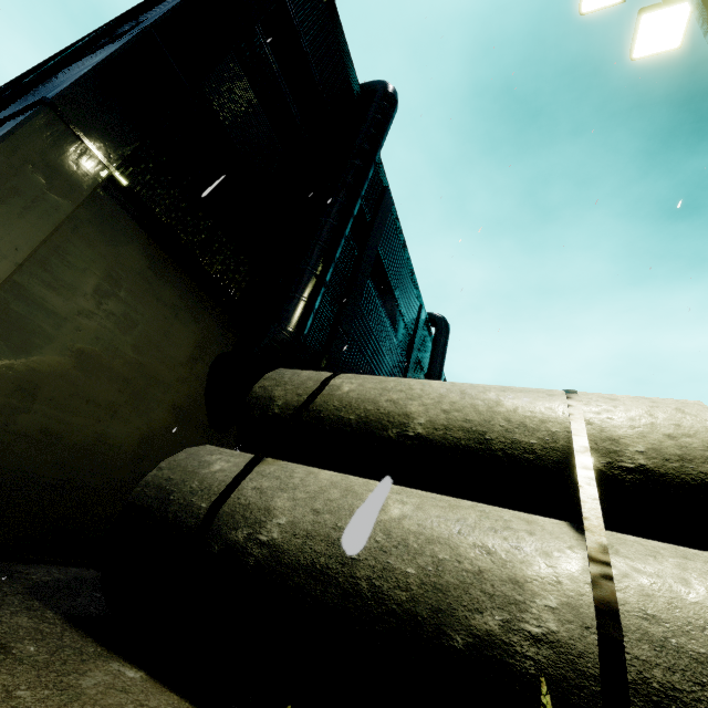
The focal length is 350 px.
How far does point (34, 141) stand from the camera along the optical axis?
446 centimetres

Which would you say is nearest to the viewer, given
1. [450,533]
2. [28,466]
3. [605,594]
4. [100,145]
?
[605,594]

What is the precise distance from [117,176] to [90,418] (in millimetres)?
3680

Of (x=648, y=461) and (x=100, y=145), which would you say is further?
(x=100, y=145)

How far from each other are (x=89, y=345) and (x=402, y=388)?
469cm

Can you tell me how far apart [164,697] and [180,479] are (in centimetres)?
178

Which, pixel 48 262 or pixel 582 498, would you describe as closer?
pixel 582 498

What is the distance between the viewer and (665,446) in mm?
3271

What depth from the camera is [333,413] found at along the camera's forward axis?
15.4ft

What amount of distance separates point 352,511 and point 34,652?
2515 millimetres

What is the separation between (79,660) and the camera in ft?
8.75

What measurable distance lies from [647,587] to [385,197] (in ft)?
50.6

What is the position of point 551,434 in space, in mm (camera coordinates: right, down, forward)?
(2040, 828, 3656)

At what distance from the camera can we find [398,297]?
712 inches

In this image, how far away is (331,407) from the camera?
4.77 meters

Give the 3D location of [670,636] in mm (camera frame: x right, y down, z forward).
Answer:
(1784, 1591, 1992)

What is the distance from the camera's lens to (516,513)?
120 inches

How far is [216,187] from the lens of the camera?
7.32 metres

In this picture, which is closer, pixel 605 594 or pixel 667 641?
pixel 667 641

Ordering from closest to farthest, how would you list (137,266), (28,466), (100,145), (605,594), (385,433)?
(605,594) → (385,433) → (28,466) → (100,145) → (137,266)

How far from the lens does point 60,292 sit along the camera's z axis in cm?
495

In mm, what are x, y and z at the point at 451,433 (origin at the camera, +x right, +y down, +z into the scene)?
(1108, 895, 4008)

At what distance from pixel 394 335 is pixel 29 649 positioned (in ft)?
52.6
